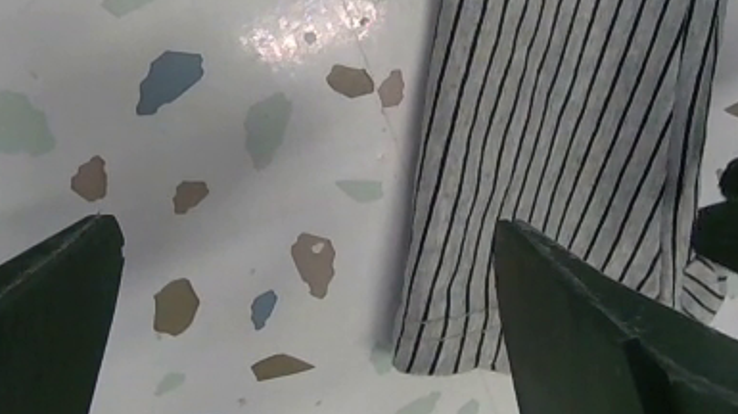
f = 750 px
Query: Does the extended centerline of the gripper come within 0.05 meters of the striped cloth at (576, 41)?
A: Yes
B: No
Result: B: No
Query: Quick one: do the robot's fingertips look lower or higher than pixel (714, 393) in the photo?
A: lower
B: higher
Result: B: higher
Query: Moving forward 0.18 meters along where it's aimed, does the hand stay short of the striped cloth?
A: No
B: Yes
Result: A: No
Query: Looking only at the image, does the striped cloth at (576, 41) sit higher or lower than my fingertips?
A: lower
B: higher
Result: B: higher
